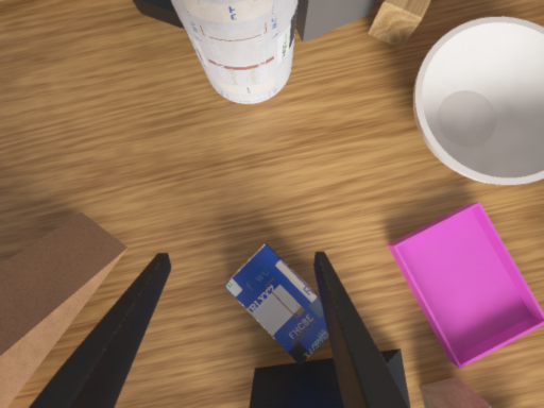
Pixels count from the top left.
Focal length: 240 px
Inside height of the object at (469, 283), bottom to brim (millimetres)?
9 mm
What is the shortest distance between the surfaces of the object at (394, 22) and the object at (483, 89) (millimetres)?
21 mm
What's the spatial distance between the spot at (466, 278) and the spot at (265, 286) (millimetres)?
161 mm
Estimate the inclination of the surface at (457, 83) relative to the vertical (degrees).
58 deg
